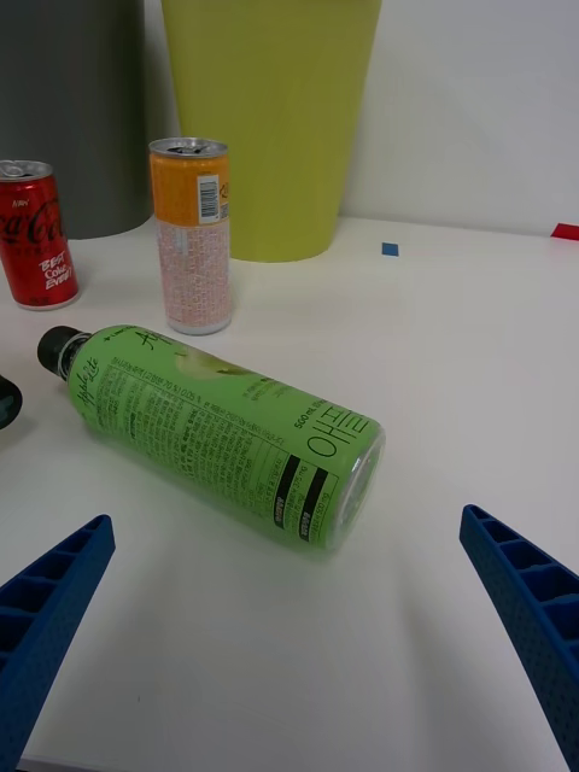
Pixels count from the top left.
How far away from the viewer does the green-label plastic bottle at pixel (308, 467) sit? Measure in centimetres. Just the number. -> 19.7
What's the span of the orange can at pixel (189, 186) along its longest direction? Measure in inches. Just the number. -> 5.5
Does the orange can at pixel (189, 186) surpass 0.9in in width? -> yes
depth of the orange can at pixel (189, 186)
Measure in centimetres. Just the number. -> 30.1
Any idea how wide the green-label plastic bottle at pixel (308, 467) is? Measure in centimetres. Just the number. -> 5.9
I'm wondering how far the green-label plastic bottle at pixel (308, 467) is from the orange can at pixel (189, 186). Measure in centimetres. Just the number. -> 20.6
